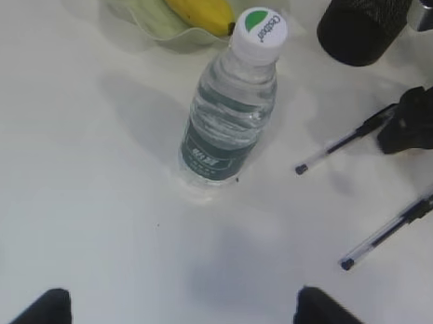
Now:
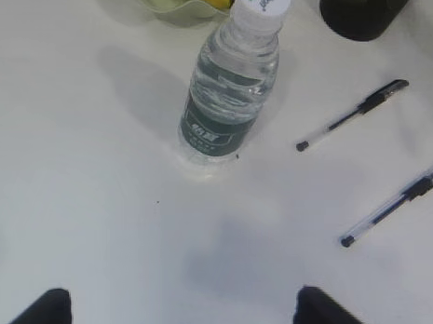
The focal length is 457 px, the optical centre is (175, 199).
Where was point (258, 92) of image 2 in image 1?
[257, 118]
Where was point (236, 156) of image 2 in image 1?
[236, 180]
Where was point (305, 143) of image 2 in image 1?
[304, 167]
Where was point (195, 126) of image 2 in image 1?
[195, 150]
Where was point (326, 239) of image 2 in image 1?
[326, 262]
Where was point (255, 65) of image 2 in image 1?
[254, 92]
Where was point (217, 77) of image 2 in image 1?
[217, 104]
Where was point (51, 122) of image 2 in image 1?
[54, 146]
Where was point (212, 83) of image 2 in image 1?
[213, 109]
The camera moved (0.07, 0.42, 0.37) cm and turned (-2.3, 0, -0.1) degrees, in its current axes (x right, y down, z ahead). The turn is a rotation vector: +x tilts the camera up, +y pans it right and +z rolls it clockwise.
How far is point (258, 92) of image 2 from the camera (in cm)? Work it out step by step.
Match in image 1: (257, 118)
Lens distortion: small
With the camera's turn undone = (257, 118) rotated by (2.3, 0, 0.1) degrees = (258, 99)
Parallax in y = 99 - 92 = 7 px, too small to triangulate
Estimated depth: about 32.1 cm
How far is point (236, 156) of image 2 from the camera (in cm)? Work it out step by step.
Match in image 1: (236, 180)
Lens distortion: small
With the camera's turn undone = (236, 180) rotated by (2.3, 0, 0.1) degrees = (236, 162)
Parallax in y = 162 - 156 = 6 px, too small to triangulate
Estimated depth: about 42.6 cm
